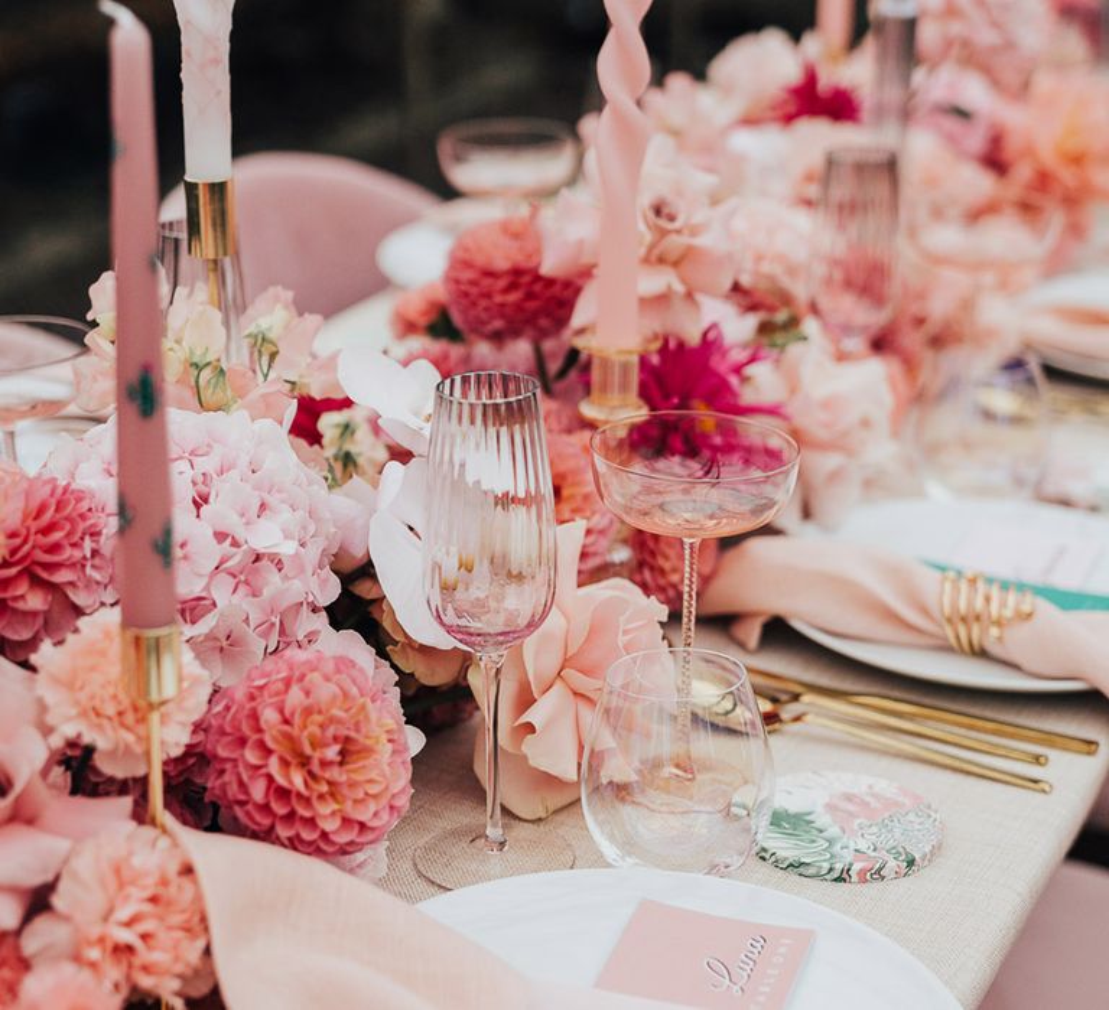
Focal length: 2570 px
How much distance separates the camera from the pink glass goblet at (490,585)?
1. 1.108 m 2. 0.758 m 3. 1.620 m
1. 1.108 m
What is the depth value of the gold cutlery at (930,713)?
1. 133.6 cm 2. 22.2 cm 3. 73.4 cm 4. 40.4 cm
1. 133.6 cm
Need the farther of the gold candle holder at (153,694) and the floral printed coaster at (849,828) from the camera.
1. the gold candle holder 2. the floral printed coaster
2. the floral printed coaster
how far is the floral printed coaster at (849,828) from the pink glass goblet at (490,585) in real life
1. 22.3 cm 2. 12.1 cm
1. 22.3 cm
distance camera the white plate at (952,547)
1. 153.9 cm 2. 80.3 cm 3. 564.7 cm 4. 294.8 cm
1. 153.9 cm
